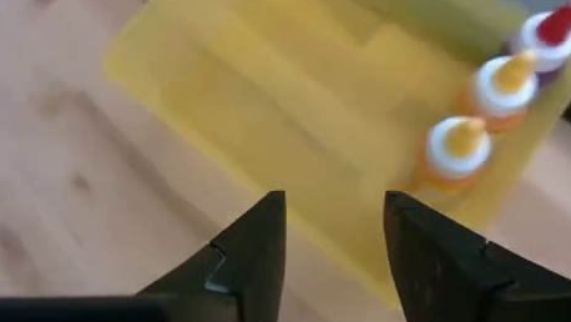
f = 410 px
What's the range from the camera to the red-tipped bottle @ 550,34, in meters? 0.189 meters
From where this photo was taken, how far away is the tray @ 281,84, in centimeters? 31.8 centimeters
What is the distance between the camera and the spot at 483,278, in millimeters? 64 millimeters
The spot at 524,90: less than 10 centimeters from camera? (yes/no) no
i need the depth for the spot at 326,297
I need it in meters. 0.270 meters
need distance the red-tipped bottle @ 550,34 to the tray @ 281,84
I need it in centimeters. 18.5 centimeters
